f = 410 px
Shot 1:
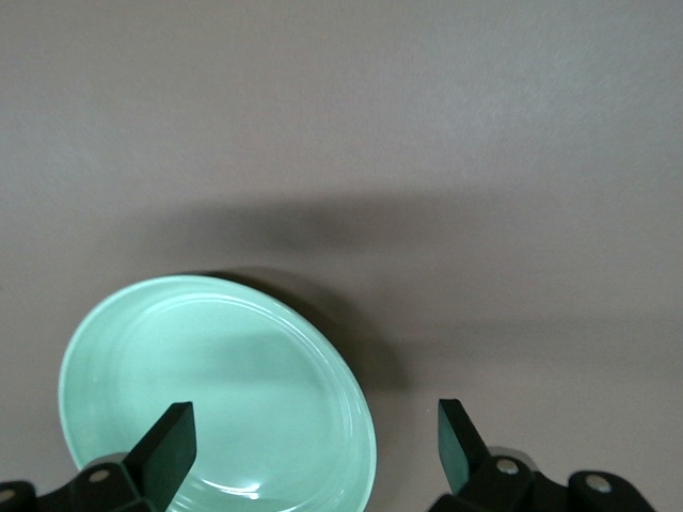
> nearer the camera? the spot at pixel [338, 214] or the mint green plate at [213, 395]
the spot at pixel [338, 214]
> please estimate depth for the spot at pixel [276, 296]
239 millimetres
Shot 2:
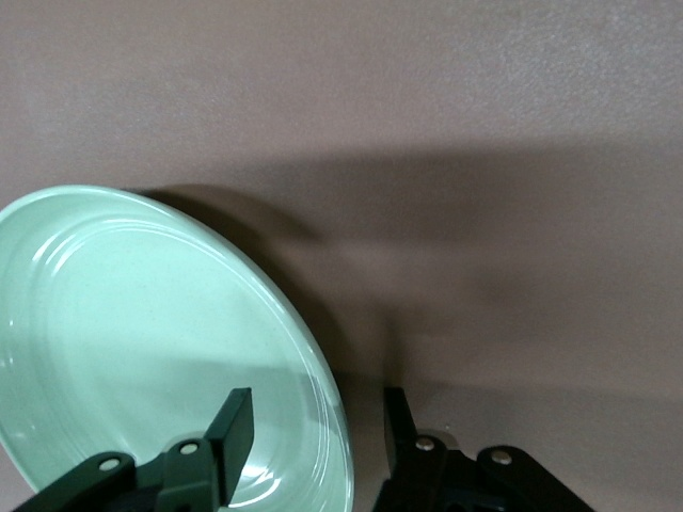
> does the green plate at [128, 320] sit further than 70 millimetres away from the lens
yes
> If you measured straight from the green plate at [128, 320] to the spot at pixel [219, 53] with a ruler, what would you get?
121 millimetres
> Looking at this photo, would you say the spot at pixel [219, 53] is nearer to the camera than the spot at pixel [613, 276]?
no
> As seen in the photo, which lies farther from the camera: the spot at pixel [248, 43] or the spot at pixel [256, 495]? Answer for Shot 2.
the spot at pixel [256, 495]
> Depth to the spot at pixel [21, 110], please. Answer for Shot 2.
179 millimetres
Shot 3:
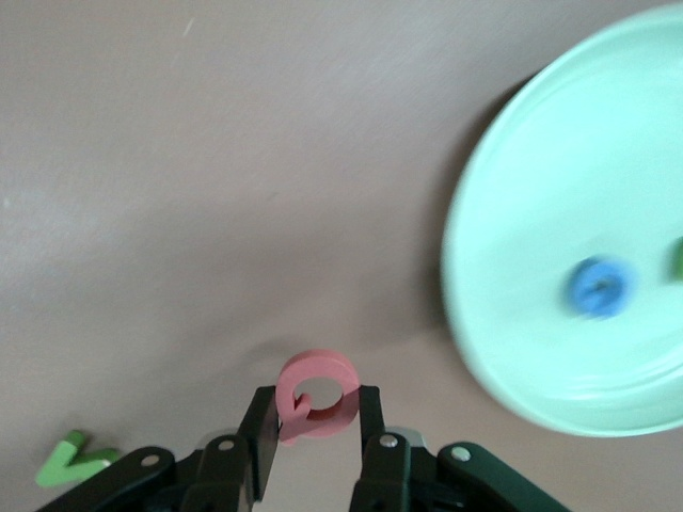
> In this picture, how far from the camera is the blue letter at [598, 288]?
210 millimetres
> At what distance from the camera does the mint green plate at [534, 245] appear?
208 millimetres
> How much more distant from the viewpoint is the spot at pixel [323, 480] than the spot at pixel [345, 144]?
43 millimetres
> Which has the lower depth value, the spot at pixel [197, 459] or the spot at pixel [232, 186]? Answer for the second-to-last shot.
the spot at pixel [197, 459]
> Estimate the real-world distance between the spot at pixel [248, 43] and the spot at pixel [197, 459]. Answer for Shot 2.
128 millimetres
